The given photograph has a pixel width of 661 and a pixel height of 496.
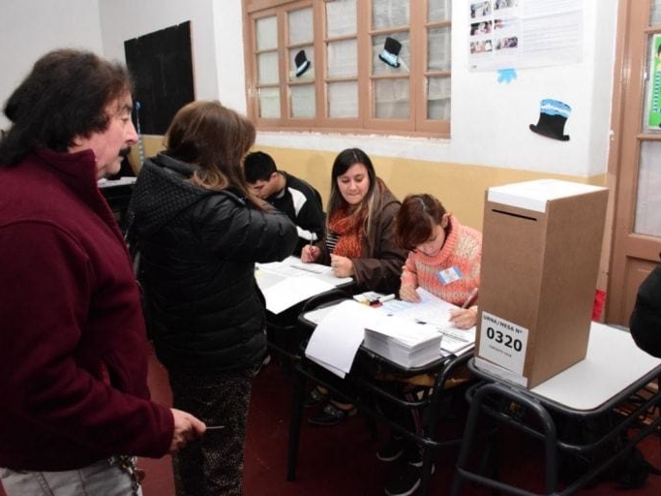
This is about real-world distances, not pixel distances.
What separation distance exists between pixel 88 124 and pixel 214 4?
3491 mm

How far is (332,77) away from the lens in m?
3.69

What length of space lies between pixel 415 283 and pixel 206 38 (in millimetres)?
2944

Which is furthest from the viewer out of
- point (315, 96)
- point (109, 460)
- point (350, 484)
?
point (315, 96)

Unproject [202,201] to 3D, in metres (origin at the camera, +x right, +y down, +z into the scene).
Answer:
(-0.32, -0.12, 1.46)

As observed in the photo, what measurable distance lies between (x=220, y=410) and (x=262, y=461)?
2.61 feet

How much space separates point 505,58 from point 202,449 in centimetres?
196

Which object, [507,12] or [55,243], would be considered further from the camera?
[507,12]

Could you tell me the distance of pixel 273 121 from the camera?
4.25 metres

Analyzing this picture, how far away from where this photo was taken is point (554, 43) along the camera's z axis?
7.46 feet

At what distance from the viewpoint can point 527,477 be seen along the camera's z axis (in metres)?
2.18

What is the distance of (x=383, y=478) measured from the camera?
224 cm

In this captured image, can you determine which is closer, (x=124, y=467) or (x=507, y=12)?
(x=124, y=467)

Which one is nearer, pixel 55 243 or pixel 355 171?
pixel 55 243

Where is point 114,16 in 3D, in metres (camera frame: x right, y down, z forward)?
(-2.07, -2.22, 5.58)

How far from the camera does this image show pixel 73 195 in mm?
1010

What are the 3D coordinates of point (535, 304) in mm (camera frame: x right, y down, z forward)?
(470, 129, 1303)

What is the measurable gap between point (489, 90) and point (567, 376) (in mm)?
1534

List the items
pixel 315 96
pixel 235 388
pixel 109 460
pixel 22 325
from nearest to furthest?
pixel 22 325, pixel 109 460, pixel 235 388, pixel 315 96

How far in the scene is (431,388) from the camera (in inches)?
72.7

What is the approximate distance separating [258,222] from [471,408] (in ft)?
2.41

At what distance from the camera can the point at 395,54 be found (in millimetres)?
3199

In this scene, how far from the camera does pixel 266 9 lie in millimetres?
4095
